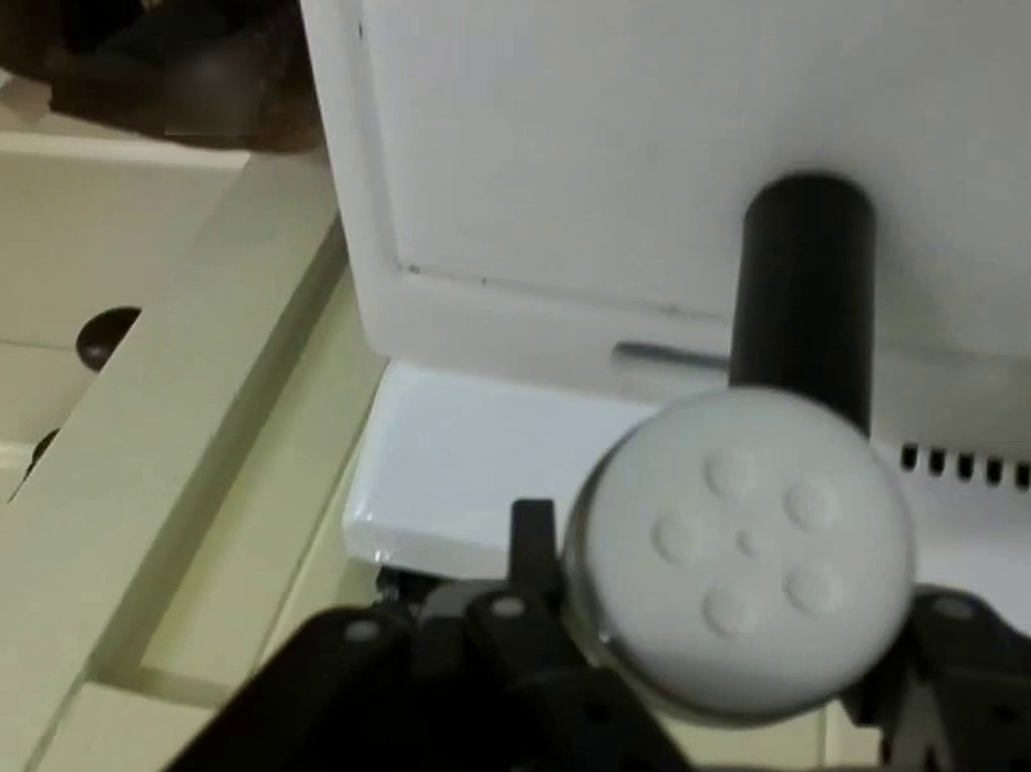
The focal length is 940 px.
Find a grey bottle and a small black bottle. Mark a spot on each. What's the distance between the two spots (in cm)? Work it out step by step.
Grey bottle: at (744, 556), depth ~ 12.4 cm
Small black bottle: at (808, 291), depth ~ 26.3 cm
Offset across the image ~ 8.1 cm
Depth offset = 26.3 - 12.4 = 13.9 cm
Total distance = sqrt(offset across the image**2 + depth offset**2) = sqrt(8.1**2 + 13.9**2) = 16.1 cm
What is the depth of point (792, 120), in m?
0.284
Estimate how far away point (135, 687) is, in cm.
42.3
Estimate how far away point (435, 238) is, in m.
0.357
